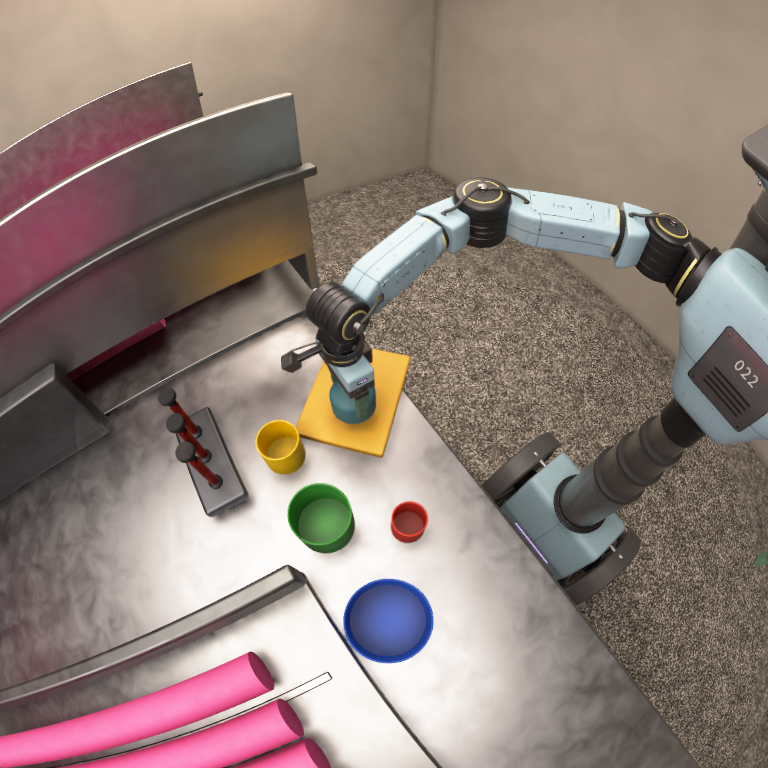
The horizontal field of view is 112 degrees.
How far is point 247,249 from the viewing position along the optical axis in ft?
2.333

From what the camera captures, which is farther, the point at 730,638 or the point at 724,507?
the point at 724,507

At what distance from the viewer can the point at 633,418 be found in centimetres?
167.8

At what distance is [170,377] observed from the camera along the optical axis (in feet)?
2.689

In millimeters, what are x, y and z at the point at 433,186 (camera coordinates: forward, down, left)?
(2841, -1564, -392)

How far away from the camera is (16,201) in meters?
0.950

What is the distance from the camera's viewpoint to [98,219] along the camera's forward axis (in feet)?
1.580

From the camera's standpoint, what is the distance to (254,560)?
0.620 meters

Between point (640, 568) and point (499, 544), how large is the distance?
1.179 meters

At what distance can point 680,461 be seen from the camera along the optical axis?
1536mm

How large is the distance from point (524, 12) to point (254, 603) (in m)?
2.810

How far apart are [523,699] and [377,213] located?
2.742m

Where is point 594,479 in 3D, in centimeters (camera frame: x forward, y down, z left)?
(89.1, 24.4, -53.8)

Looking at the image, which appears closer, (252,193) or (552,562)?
(252,193)

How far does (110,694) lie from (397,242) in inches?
36.10

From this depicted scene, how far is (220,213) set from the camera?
0.619 meters

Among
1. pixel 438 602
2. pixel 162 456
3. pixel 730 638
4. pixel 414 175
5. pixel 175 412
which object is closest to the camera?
pixel 438 602

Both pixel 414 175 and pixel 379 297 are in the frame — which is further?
pixel 414 175

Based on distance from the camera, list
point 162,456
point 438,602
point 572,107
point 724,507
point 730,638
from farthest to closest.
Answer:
point 572,107 → point 724,507 → point 730,638 → point 162,456 → point 438,602

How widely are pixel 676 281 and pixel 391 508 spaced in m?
0.633

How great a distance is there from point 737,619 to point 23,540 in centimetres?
261.9

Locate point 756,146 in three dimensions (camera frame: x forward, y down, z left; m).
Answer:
(0.250, -0.278, -0.436)

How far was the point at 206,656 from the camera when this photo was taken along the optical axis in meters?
0.492
